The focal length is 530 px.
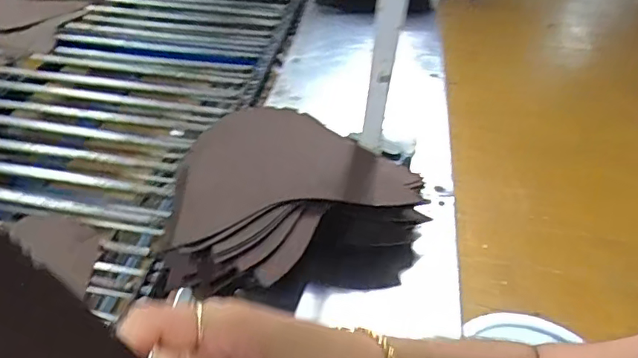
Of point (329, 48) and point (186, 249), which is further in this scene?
point (329, 48)

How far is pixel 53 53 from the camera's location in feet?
3.38

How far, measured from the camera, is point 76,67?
99.7 cm

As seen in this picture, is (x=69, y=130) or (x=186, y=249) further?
(x=69, y=130)

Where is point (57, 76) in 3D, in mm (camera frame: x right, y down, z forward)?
(-491, -194, 967)

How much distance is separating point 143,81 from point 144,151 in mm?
244

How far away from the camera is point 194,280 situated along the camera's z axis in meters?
0.54

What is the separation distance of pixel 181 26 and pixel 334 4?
35.4cm

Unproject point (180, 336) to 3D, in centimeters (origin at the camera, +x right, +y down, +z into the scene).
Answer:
(-5.5, 6.3, 20.5)

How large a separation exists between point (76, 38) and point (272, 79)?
431 mm

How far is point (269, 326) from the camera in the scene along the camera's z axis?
23.3cm

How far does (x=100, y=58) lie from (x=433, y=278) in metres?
0.77

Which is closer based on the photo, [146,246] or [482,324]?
[146,246]

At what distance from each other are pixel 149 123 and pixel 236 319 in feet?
2.27

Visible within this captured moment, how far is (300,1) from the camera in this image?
4.118 ft

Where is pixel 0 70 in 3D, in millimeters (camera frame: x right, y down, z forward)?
(-614, -211, 982)

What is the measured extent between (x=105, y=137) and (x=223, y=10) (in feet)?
1.77

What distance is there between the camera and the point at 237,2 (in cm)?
124.7

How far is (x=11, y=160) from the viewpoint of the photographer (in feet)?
2.46

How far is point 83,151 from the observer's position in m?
0.77

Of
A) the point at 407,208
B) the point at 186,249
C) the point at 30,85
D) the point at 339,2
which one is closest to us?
the point at 186,249

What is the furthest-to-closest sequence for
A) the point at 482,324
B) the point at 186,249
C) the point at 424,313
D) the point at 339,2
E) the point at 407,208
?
the point at 339,2 > the point at 482,324 > the point at 424,313 > the point at 407,208 > the point at 186,249

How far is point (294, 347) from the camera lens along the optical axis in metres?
0.24
